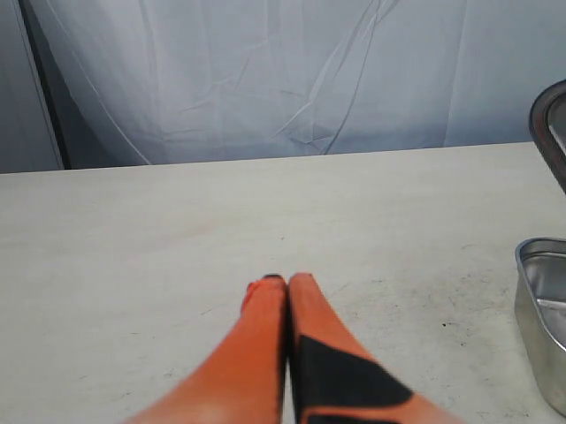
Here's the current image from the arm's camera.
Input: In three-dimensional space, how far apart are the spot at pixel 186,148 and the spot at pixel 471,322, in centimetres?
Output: 51.0
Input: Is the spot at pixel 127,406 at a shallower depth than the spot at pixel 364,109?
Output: Yes
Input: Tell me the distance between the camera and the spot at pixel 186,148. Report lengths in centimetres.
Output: 72.6
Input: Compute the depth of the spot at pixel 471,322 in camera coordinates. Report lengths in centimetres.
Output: 37.7
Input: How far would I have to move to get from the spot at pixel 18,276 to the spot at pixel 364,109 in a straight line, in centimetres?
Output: 55.5
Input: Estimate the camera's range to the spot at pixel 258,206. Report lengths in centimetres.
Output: 55.6
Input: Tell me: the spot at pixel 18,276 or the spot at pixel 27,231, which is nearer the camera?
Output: spot at pixel 18,276
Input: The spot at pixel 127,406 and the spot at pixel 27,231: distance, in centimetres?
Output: 29.8
